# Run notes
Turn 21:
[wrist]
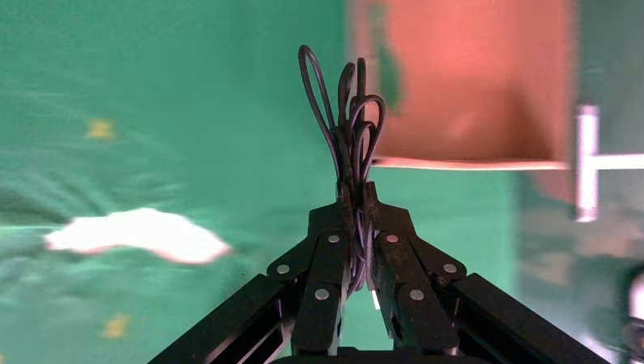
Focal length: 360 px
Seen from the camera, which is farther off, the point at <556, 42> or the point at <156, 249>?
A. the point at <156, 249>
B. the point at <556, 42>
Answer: B. the point at <556, 42>
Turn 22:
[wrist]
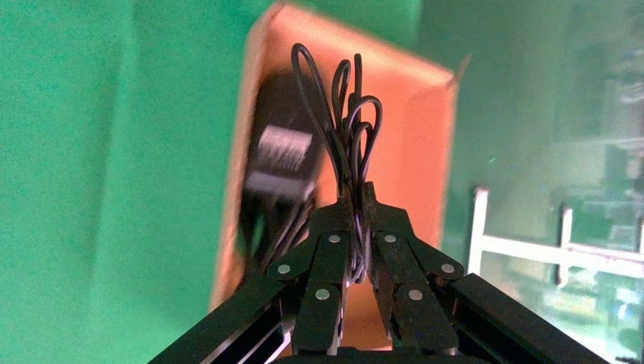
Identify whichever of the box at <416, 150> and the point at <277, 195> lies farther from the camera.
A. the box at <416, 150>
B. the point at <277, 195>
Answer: A. the box at <416, 150>
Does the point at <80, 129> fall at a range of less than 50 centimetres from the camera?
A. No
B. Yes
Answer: B. Yes
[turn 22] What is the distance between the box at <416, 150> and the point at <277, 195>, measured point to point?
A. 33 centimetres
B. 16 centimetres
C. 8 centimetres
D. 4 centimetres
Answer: B. 16 centimetres
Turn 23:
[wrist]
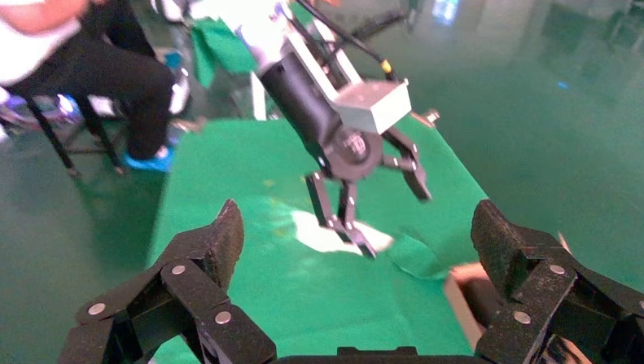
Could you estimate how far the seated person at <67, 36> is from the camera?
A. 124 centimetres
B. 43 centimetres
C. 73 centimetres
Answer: A. 124 centimetres
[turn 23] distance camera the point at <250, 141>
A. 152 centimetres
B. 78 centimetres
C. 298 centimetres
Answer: B. 78 centimetres
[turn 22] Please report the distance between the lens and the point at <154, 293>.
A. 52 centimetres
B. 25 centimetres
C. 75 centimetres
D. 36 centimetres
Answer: B. 25 centimetres
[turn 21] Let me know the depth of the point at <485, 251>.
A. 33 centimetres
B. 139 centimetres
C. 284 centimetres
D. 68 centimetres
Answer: A. 33 centimetres
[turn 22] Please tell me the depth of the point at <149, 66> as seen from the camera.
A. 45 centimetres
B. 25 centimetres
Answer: B. 25 centimetres
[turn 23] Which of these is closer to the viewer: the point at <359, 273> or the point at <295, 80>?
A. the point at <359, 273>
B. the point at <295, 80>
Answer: B. the point at <295, 80>
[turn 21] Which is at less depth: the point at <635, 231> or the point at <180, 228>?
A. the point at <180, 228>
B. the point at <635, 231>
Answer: A. the point at <180, 228>
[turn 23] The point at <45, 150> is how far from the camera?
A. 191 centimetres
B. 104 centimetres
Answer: A. 191 centimetres
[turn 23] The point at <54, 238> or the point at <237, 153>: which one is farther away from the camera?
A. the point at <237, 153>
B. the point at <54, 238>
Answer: B. the point at <54, 238>
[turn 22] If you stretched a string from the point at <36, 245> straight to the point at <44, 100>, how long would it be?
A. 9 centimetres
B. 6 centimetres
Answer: A. 9 centimetres
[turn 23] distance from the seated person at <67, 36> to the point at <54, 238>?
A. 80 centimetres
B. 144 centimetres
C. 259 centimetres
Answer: A. 80 centimetres
